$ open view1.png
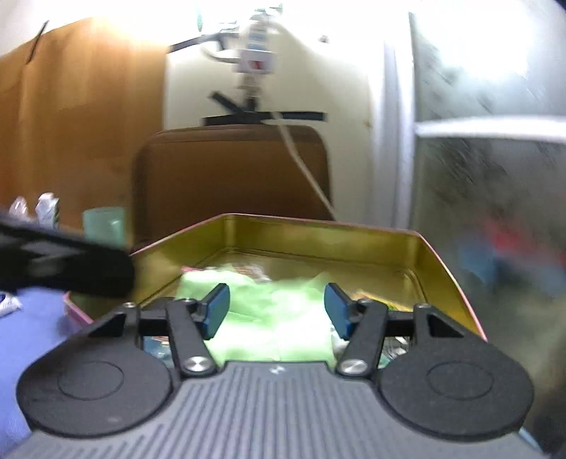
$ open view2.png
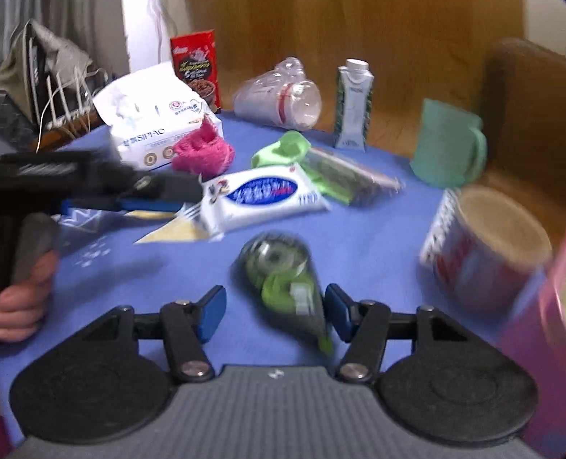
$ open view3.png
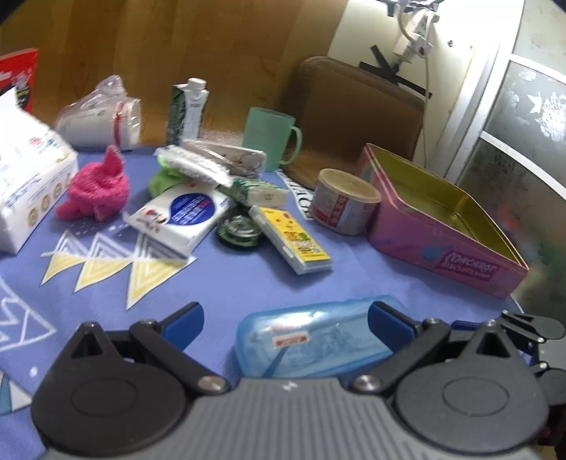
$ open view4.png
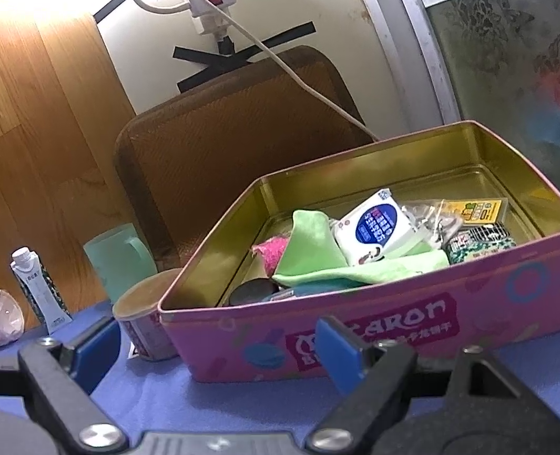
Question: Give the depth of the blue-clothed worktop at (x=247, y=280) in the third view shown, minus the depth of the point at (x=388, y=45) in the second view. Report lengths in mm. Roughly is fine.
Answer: -110 mm.

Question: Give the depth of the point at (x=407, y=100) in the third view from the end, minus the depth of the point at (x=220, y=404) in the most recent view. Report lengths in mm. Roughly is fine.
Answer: 112 mm.

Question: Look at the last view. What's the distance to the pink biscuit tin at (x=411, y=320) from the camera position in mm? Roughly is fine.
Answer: 214 mm.

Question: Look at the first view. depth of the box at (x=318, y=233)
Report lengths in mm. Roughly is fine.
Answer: 395 mm.

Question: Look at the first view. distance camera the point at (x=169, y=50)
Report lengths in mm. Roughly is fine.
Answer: 403 mm.

